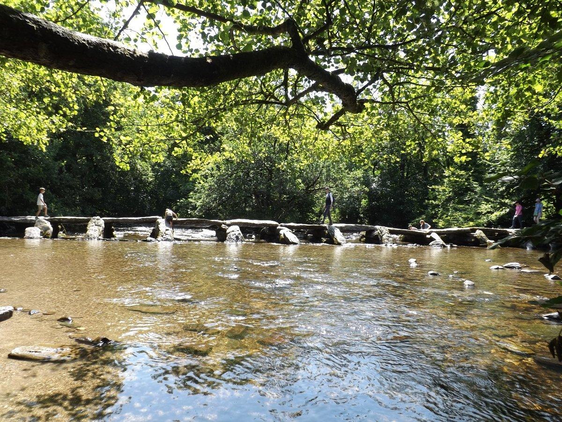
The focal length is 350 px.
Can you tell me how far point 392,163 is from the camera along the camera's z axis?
2819 cm

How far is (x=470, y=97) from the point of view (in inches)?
356

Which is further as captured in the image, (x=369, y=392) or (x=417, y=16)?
(x=417, y=16)

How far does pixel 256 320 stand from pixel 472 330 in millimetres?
2597

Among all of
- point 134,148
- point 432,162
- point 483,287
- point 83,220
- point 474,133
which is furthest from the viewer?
point 474,133

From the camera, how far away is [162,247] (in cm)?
1286

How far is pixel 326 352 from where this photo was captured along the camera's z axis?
3.54m

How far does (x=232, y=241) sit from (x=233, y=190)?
767cm

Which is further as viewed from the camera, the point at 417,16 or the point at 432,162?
the point at 432,162

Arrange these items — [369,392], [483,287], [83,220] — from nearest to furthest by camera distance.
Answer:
[369,392]
[483,287]
[83,220]

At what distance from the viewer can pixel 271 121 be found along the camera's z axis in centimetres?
948

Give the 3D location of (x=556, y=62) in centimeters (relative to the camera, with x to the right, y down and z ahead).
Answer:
(178, -96, 229)

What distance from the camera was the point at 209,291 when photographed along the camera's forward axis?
19.3 ft

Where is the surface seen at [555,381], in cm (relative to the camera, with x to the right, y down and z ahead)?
(234, 145, 302)

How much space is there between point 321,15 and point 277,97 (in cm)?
278

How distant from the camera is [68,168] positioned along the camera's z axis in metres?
26.4

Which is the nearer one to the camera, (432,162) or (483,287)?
(483,287)

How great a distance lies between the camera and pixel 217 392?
9.05 ft

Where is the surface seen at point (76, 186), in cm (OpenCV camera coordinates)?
(-1476, -174, 2552)

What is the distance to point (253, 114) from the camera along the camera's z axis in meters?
9.84

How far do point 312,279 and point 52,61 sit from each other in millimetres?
5695

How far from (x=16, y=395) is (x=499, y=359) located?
4.16 meters

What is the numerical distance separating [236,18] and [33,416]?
7.17 metres
